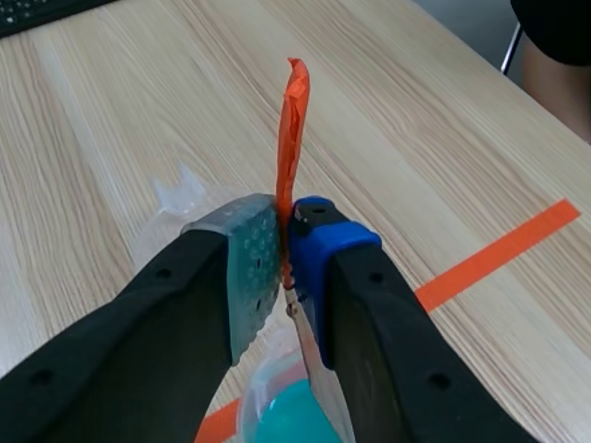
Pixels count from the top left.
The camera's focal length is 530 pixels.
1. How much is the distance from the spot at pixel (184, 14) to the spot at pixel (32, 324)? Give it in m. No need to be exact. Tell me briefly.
The distance is about 0.39 meters.
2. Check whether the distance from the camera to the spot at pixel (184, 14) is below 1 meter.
yep
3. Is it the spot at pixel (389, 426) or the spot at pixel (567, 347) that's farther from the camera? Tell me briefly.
The spot at pixel (567, 347), I'd say.
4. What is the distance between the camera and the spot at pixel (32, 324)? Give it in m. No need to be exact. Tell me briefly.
Approximately 0.42 meters.
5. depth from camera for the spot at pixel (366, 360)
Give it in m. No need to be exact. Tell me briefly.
Estimated at 0.08 meters.
